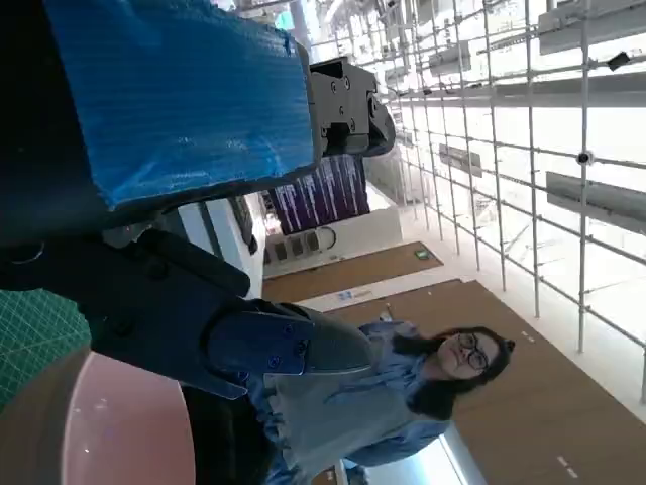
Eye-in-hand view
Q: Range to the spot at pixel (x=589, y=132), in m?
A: 2.69 metres.
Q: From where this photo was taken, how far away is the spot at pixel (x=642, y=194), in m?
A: 2.44 metres.
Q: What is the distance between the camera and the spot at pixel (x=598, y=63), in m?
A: 2.42 metres.
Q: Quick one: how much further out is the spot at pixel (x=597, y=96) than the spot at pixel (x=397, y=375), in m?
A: 1.32 metres.
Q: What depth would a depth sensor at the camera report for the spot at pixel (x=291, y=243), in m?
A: 4.83 metres.
